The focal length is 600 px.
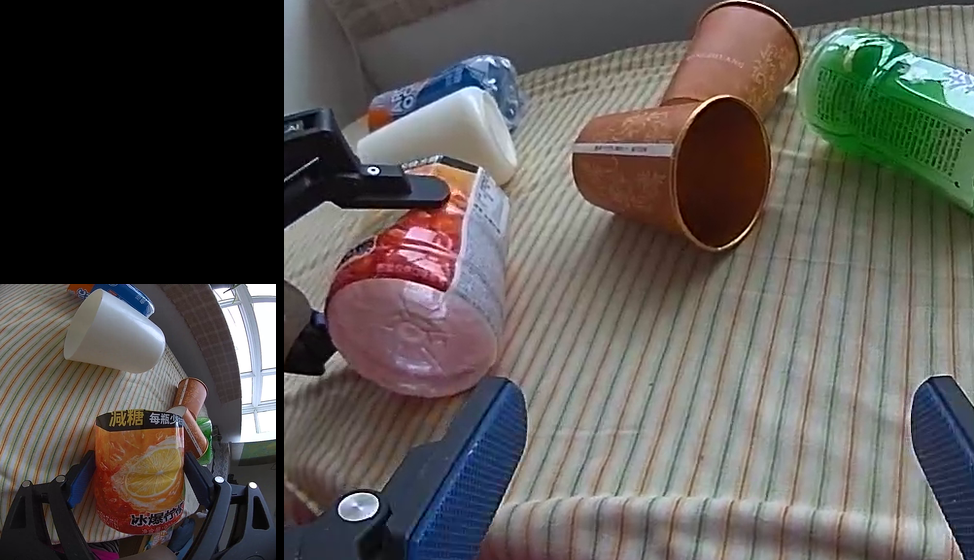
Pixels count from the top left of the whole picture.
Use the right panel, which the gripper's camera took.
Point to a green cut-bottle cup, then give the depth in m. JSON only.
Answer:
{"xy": [914, 118], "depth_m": 0.232}

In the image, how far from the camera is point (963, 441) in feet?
0.28

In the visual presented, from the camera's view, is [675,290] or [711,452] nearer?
[711,452]

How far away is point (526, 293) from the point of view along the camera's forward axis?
0.32 meters

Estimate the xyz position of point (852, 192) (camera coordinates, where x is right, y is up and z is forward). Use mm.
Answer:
(111, 43, 280)

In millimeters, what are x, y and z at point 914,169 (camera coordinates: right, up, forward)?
(126, 48, 241)

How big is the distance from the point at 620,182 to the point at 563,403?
0.344 ft

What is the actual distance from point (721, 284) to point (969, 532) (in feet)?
0.65

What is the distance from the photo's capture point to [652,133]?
10.29 inches

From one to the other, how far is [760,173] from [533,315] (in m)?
0.13

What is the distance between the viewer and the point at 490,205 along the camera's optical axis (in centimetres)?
28.2

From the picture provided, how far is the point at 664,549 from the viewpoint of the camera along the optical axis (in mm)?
190

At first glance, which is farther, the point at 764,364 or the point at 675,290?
the point at 675,290

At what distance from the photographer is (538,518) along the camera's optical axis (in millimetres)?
211

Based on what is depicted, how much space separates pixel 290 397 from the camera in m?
0.32

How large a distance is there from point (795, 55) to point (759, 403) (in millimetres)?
221

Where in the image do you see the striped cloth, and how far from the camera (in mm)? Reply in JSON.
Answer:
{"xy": [924, 355], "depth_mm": 207}

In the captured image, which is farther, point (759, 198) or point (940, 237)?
point (759, 198)

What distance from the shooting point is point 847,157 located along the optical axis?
0.30 meters
